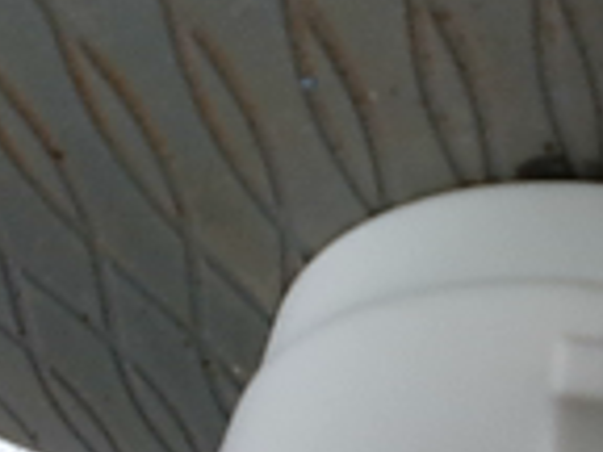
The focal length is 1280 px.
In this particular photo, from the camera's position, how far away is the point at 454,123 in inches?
4.11

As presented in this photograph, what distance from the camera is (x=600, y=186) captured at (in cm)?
10.6

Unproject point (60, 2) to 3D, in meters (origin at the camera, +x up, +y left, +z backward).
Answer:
(0.018, 0.019, -0.104)

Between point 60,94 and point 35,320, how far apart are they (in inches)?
1.38

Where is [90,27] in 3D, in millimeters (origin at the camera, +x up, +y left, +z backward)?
(16, 17, -106)

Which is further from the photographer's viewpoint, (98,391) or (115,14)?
(98,391)

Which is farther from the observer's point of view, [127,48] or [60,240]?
[60,240]

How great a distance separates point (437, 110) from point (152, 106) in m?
0.025

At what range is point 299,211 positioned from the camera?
117mm

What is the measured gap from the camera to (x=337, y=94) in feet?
0.345

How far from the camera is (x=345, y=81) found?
0.104 meters

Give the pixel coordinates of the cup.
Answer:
(437,408)

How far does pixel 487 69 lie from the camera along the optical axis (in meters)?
0.099

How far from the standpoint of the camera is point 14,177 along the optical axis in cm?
12.3

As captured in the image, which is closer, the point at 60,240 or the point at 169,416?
the point at 60,240

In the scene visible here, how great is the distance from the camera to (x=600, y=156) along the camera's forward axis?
10.4cm

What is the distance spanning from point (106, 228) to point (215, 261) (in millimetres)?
11

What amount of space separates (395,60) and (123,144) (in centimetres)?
2.8
